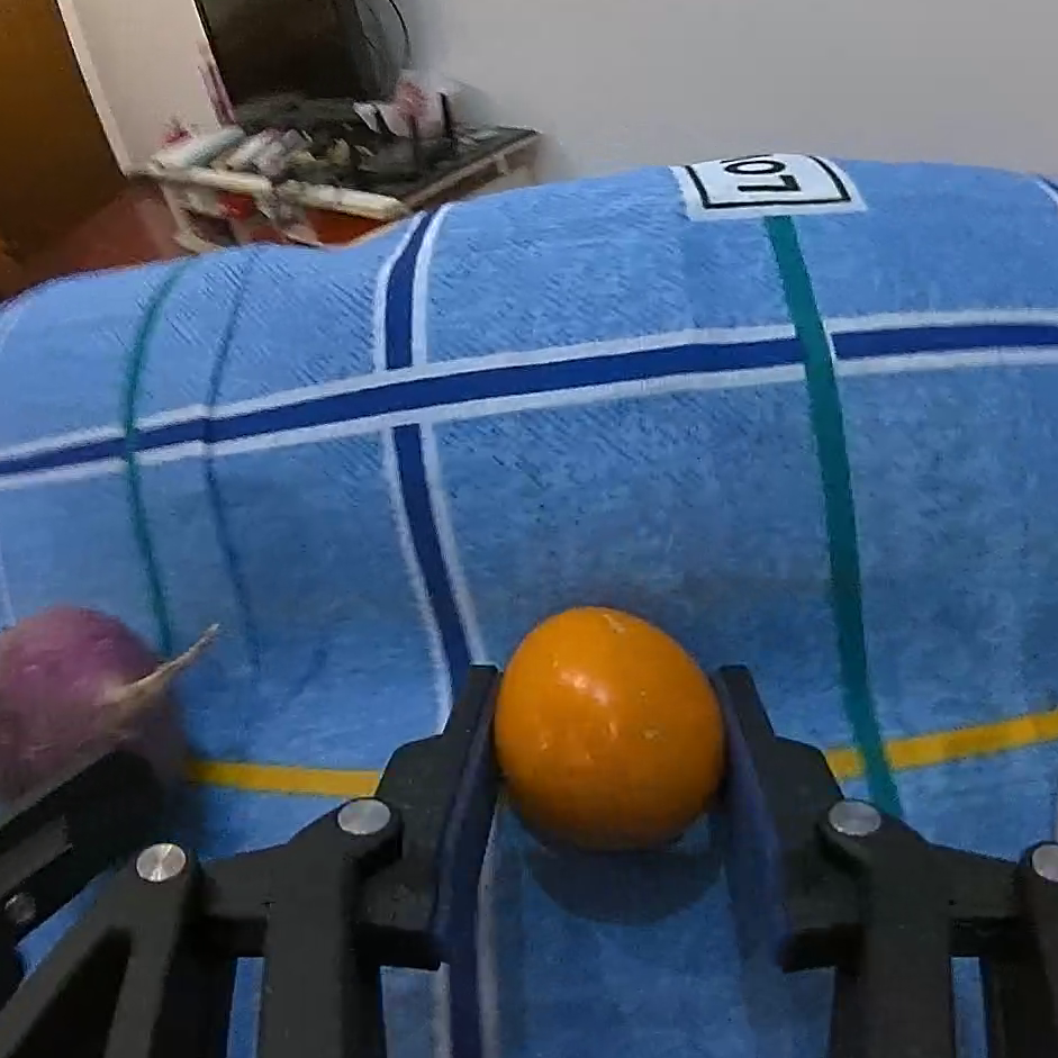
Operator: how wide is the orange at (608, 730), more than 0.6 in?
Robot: yes
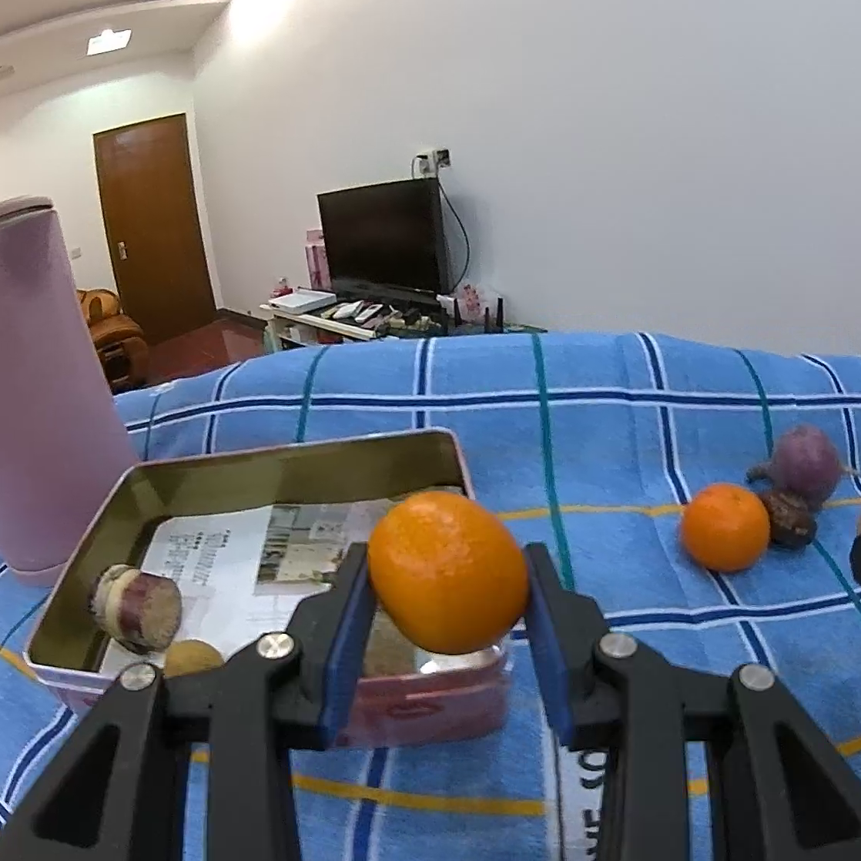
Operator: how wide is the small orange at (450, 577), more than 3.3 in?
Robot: no
